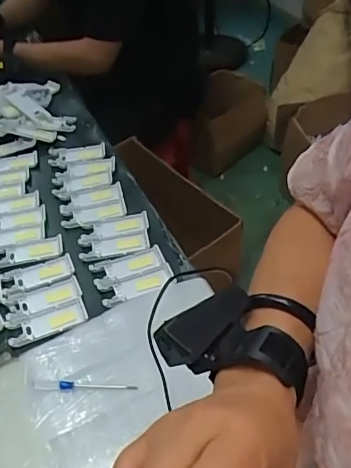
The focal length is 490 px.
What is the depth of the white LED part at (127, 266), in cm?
71.5
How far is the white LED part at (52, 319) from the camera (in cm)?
65.8
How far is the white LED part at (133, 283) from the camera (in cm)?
68.7
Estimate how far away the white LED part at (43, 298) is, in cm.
69.0
